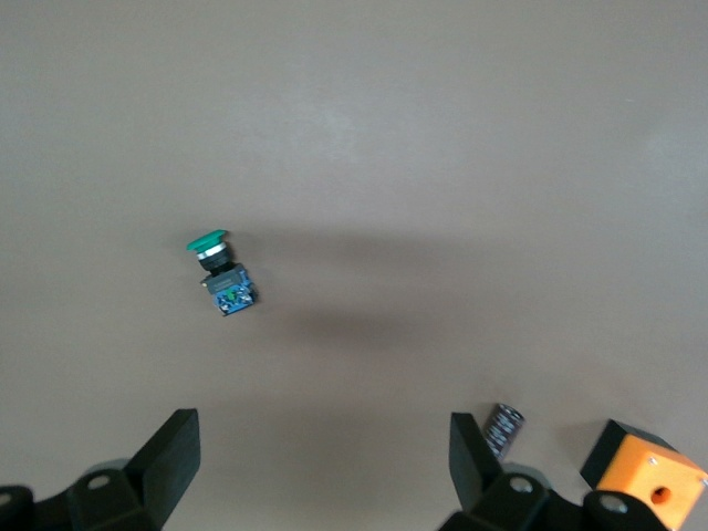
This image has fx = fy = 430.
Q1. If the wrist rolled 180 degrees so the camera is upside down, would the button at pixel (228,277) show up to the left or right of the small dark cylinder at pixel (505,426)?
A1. Right

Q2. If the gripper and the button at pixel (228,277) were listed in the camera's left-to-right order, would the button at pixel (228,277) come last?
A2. No

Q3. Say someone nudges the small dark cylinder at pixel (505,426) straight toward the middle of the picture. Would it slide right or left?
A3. Left

